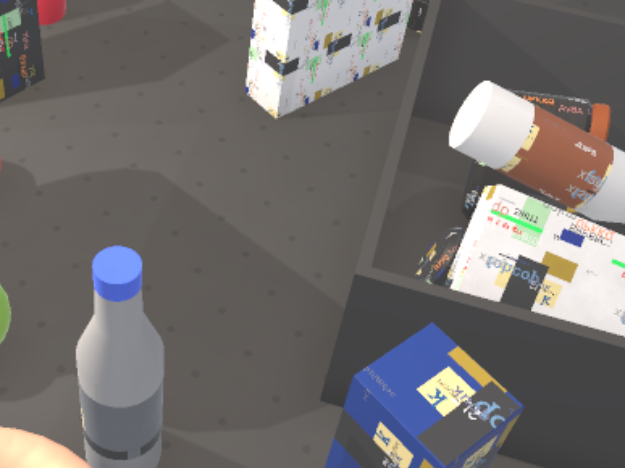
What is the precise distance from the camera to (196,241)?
871mm

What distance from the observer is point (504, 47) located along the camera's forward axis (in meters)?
0.946

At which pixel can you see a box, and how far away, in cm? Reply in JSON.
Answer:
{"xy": [590, 276], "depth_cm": 69.2}

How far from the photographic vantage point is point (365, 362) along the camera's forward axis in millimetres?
719

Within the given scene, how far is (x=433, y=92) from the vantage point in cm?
100.4

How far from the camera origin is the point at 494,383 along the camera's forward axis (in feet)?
1.879

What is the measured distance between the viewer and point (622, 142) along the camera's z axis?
3.271 ft

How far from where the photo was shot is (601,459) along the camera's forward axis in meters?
0.735
